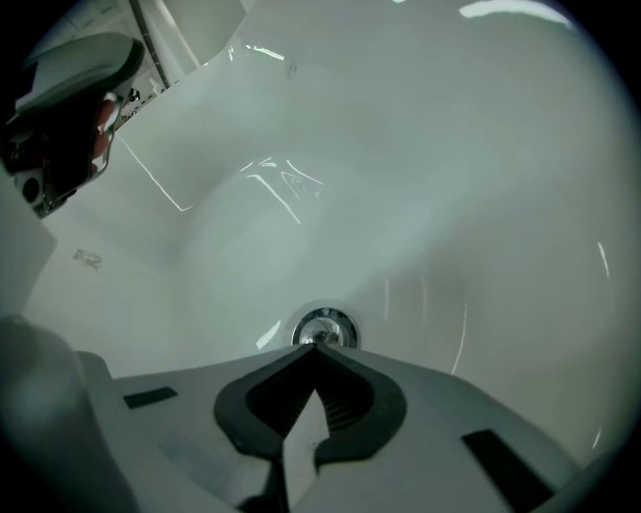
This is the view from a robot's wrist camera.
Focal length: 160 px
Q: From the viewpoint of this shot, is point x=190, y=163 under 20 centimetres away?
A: Nope.
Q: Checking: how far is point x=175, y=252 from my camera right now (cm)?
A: 36.7 centimetres.
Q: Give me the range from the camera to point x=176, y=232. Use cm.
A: 38.7 centimetres.
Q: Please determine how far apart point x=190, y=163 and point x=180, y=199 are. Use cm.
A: 12.7 centimetres.
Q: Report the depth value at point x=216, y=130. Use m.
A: 0.370 metres.
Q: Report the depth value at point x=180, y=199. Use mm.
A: 403 millimetres.
